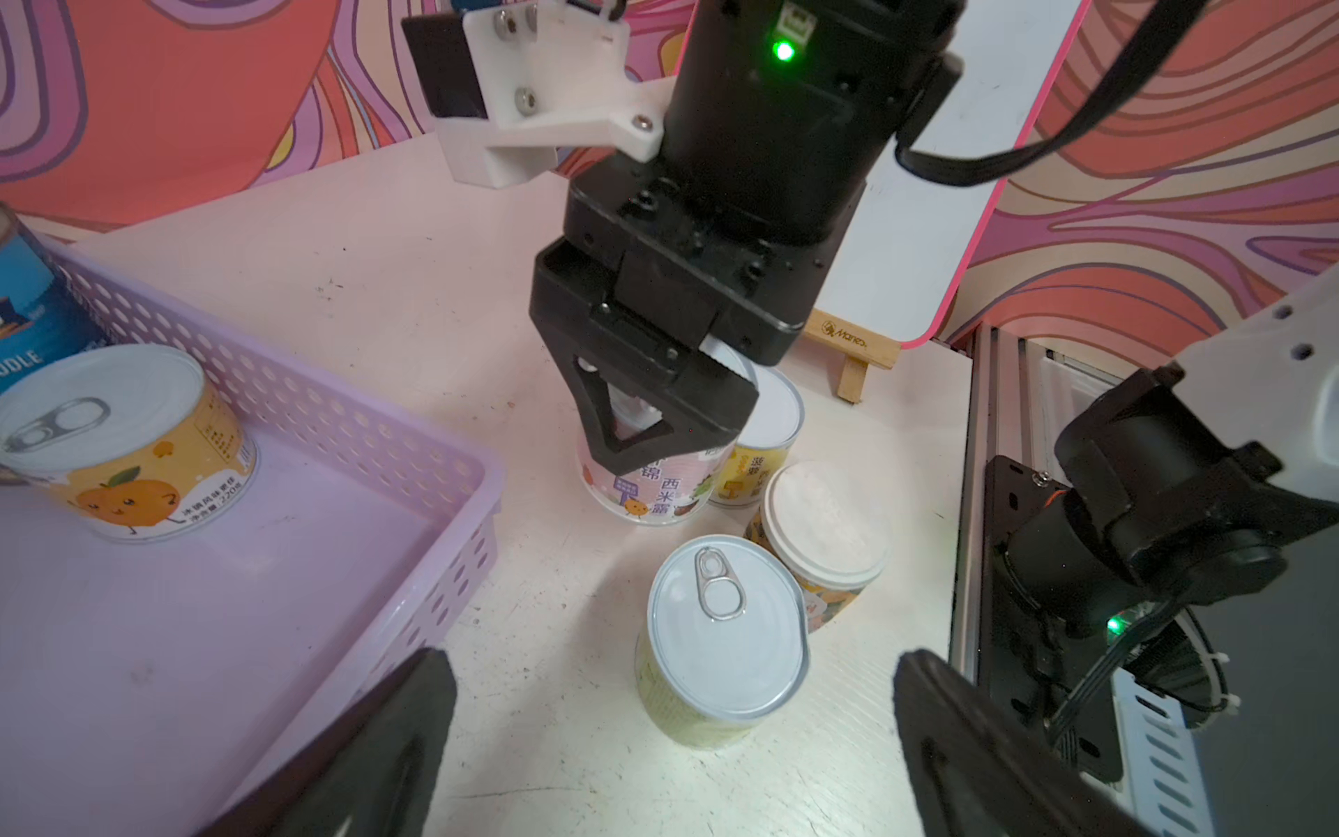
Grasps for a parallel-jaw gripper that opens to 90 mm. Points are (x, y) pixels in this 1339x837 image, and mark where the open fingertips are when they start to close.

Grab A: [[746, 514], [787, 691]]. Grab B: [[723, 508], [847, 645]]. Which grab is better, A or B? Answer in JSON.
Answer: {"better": "B", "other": "too_narrow"}

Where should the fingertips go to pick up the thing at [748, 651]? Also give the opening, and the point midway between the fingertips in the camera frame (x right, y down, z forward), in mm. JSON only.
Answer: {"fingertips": [[707, 527], [830, 668]], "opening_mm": 83, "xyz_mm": [46, 85, 234]}

